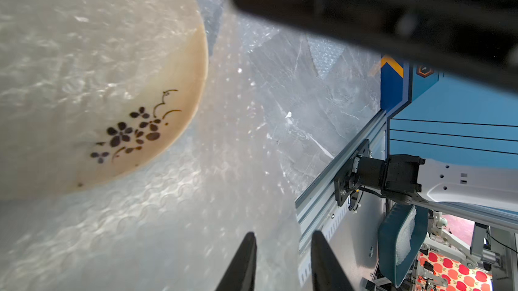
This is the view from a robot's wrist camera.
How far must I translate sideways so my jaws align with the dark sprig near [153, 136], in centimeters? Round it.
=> Roughly 9 cm to the left.
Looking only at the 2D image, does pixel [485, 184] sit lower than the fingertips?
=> No.
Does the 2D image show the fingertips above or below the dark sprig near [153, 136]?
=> The fingertips appear below the dark sprig near [153, 136] in the 2D image.
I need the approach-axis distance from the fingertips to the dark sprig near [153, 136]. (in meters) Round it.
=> 0.06 m from the fingertips.
